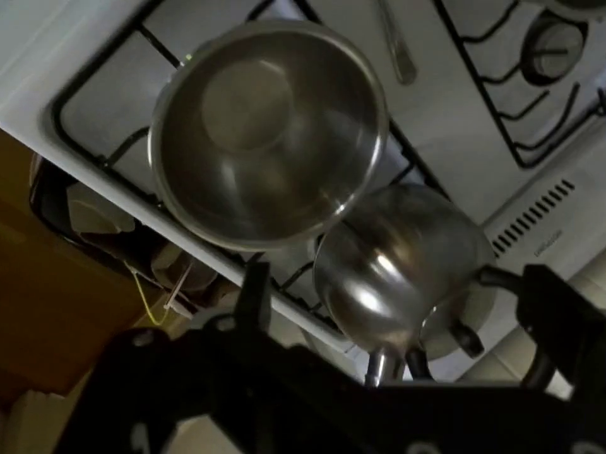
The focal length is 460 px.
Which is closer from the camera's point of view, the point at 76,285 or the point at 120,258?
the point at 120,258

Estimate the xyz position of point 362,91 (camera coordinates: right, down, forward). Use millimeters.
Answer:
(45, -102, 350)

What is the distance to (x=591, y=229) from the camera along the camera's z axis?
1.890ft

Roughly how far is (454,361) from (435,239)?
0.746 feet

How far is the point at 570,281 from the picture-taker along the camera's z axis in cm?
64.2

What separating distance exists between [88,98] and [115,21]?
65 mm

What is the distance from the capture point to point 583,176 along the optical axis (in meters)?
0.603

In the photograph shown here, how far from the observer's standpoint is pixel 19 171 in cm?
124.4

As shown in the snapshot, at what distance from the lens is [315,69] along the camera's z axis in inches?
14.58

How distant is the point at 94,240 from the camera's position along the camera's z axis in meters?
0.684

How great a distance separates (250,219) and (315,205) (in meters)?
0.056

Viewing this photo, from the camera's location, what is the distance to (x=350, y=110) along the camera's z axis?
372 millimetres

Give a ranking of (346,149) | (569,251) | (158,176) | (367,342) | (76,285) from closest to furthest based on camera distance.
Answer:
1. (158,176)
2. (346,149)
3. (367,342)
4. (569,251)
5. (76,285)

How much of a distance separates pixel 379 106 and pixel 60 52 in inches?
9.78

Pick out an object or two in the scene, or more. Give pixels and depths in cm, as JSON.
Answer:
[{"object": "kettle", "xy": [396, 252], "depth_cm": 44.2}]

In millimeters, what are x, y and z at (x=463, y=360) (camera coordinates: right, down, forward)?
(206, 172, 595)

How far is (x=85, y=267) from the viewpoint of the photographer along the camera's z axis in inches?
56.35

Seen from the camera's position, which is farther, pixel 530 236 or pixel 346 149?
pixel 530 236
